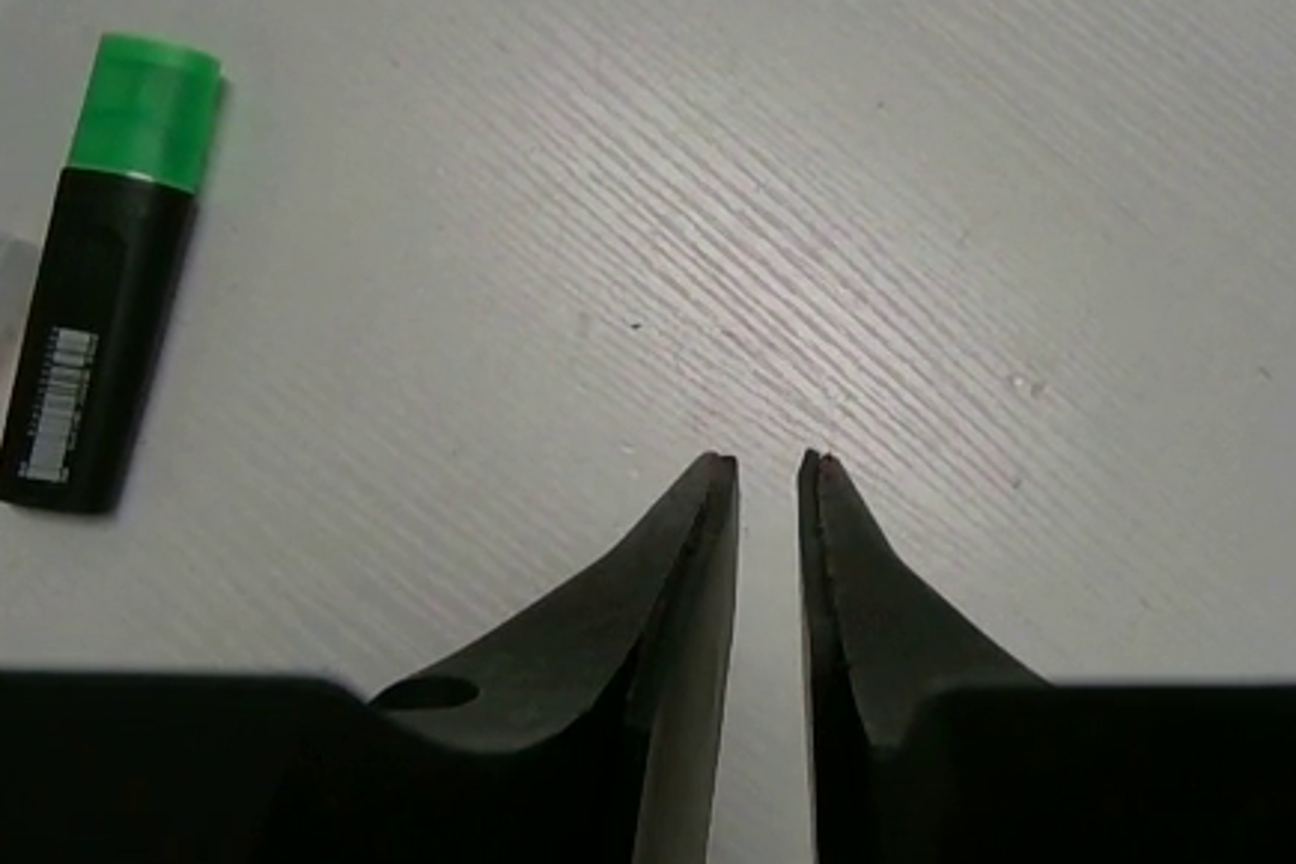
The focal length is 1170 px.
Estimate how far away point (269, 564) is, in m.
0.257
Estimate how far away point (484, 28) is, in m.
0.281
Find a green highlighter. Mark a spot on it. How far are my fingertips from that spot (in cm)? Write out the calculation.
Where the fingertips would meet: pixel (767, 484), depth ≈ 14.9 cm
Green highlighter: pixel (111, 275), depth ≈ 25.0 cm
Forward = object depth - fingertip depth = 25.0 - 14.9 = 10.1 cm
Right of the fingertips ≈ -14.6 cm
Down from the fingertips ≈ -3.4 cm
Total distance = √(forward² + right² + down²) = √(10.1² + (-14.6)² + (-3.4)²) = 18.1 cm
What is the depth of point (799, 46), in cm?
28.9
